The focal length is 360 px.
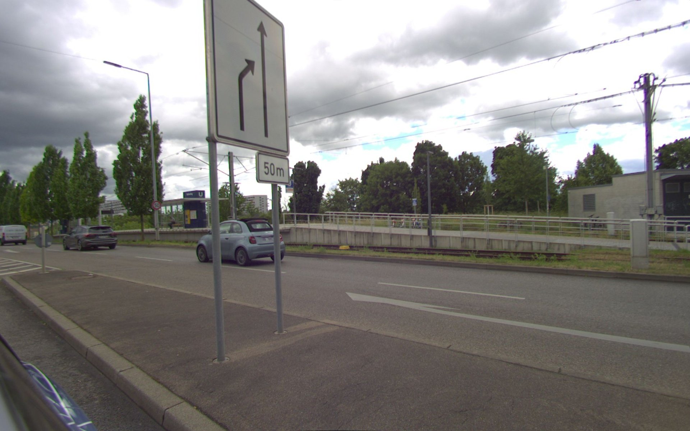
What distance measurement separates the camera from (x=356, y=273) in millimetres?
9660

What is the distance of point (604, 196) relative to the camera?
88.3ft

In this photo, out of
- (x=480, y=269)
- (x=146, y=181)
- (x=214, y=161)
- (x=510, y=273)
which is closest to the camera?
(x=214, y=161)

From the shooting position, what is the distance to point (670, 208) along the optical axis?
22.5 meters

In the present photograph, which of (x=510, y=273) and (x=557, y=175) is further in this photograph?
(x=557, y=175)

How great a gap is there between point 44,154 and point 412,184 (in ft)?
137

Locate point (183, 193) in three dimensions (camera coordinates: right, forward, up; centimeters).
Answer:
(-1551, 3572, 204)

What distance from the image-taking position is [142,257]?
15.6 metres

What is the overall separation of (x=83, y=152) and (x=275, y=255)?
102ft

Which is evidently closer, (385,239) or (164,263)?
(164,263)

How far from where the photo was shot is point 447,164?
44102 mm

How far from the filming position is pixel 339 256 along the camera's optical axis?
13027 mm

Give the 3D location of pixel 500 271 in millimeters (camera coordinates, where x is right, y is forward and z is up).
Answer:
(4299, 9565, -1484)

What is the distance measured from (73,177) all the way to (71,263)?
28016 millimetres

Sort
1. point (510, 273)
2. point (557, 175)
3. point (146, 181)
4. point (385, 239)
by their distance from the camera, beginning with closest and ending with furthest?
point (510, 273)
point (385, 239)
point (146, 181)
point (557, 175)

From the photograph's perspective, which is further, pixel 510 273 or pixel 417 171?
pixel 417 171

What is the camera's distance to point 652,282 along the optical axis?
296 inches

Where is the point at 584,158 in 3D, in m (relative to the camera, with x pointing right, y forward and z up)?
(28.89, 42.27, 6.37)

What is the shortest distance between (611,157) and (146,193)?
153 ft

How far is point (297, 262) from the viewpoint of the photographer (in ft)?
40.6

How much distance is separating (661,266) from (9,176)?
7863 cm

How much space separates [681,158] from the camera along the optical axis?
39207 millimetres

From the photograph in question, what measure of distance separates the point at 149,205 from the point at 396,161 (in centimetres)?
2989
